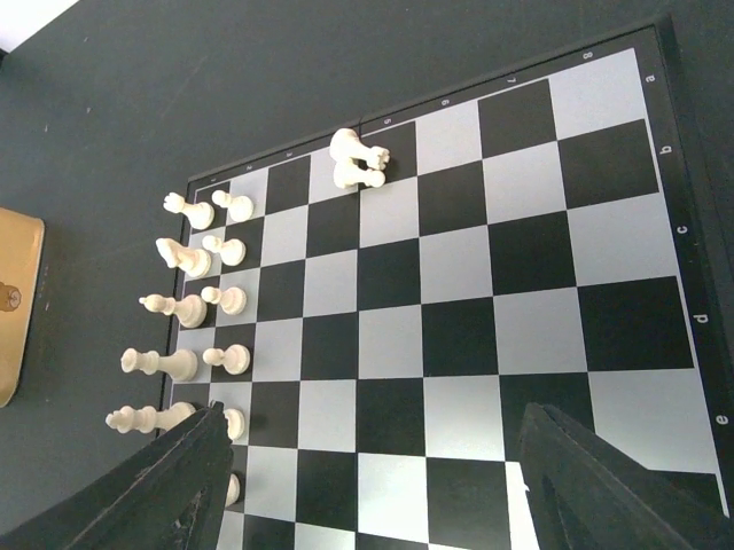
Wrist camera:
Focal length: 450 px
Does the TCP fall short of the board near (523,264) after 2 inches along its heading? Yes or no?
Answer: yes
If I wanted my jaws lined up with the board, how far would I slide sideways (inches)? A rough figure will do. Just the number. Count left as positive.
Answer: -2
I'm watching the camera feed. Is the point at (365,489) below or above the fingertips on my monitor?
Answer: below
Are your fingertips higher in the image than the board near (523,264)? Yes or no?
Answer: no
